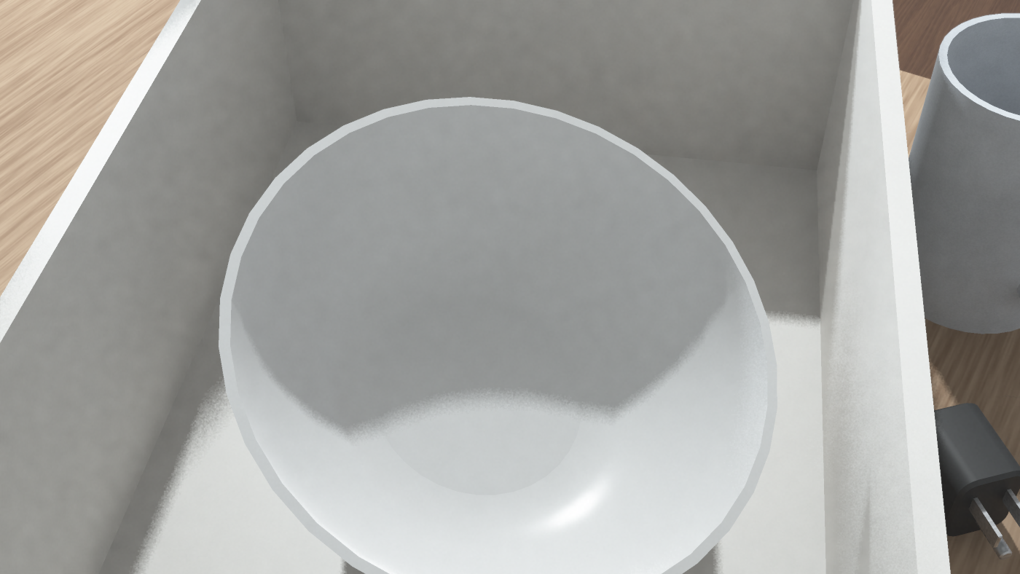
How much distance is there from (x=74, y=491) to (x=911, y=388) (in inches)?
10.19

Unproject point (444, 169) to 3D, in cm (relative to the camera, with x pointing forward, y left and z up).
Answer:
(40.3, 2.1, 3.7)

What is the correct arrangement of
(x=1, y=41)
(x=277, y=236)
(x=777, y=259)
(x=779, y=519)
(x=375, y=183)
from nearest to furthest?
1. (x=277, y=236)
2. (x=375, y=183)
3. (x=779, y=519)
4. (x=777, y=259)
5. (x=1, y=41)

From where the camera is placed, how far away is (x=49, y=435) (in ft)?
1.273

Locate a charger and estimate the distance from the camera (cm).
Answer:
(975, 475), 42.7 cm

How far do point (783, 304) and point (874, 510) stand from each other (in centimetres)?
17.3

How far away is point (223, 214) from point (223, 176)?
0.016 metres

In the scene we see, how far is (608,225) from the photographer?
0.411 m

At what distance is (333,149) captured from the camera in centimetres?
37.6

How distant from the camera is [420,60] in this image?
1.884 feet

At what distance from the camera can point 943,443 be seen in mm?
438

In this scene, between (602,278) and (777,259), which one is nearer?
(602,278)

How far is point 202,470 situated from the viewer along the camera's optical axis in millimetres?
466

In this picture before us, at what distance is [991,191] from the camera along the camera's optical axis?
0.468 meters

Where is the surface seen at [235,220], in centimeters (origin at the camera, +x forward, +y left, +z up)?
(53.8, 11.5, 2.8)

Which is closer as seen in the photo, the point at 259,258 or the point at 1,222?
the point at 259,258

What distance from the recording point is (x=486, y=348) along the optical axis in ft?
1.322

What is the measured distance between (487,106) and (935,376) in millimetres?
223
